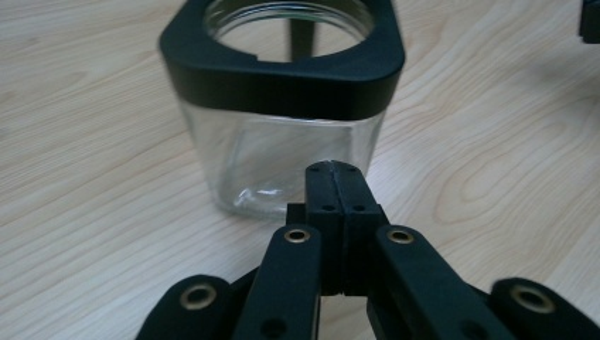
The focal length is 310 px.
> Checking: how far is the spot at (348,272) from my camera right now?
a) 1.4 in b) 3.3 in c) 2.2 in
b
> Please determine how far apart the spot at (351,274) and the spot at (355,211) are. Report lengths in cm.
1.8 cm
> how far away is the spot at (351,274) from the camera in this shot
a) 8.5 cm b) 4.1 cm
a
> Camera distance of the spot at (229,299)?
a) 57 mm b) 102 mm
a
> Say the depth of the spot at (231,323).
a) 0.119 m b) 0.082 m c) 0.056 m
c
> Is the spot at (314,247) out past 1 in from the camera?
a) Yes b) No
a
